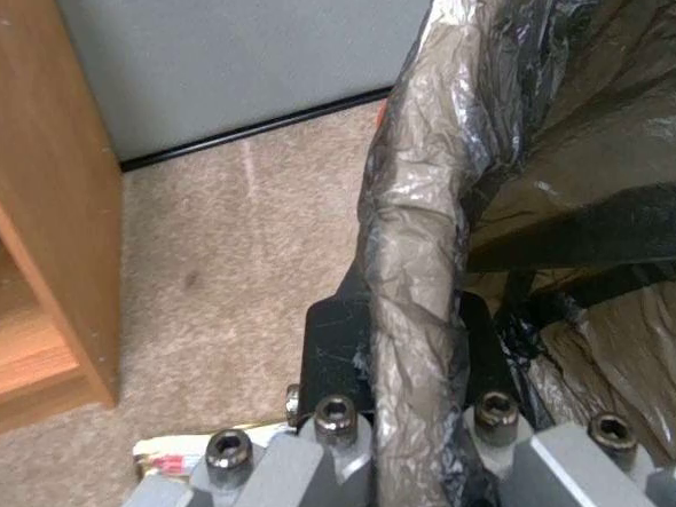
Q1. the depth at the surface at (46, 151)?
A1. The depth of the surface at (46, 151) is 60.5 centimeters.

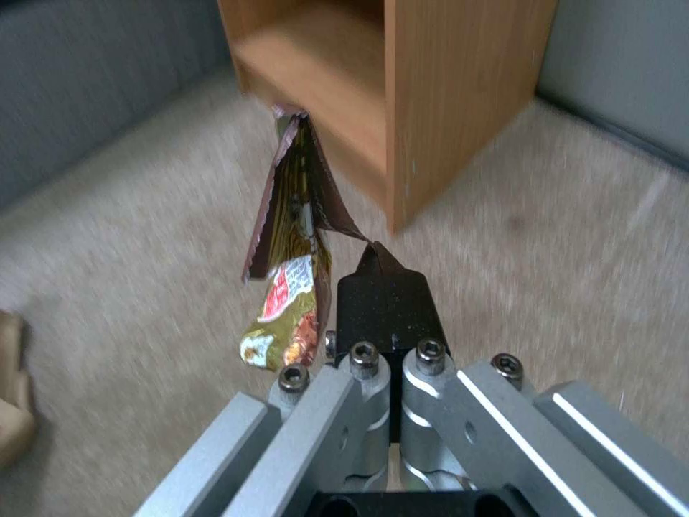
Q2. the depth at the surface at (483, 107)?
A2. The depth of the surface at (483, 107) is 42.8 centimeters.

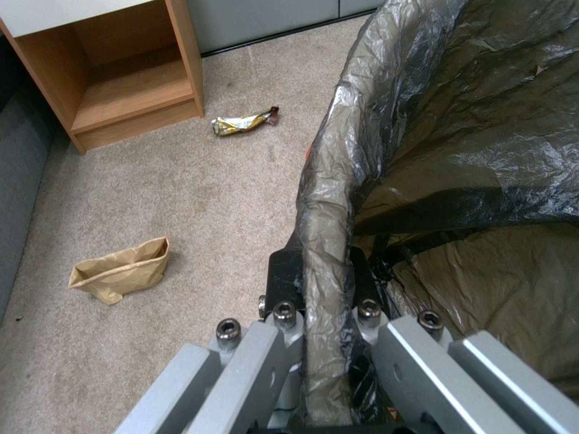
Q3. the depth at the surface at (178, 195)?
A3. The depth of the surface at (178, 195) is 82.3 centimeters.

